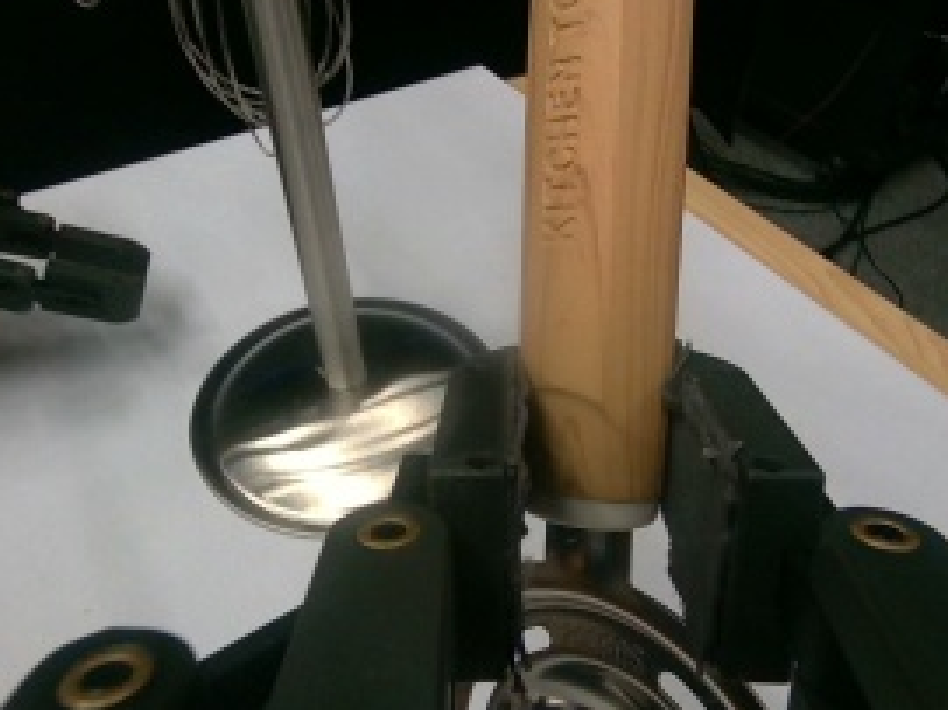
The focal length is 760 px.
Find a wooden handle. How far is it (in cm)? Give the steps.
Location: (613, 5)
Edge pixels: (527, 240), (678, 246)
Apparent size = √((678 - 527)² + (246 - 240)²) = 151 px
True size ≈ 1.9 cm
Depth = focal length · true size / apparent size = 760 · 1.9 / 151 = 9.6 cm
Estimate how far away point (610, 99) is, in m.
0.093
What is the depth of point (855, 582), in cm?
6.5
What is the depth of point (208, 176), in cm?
49.3
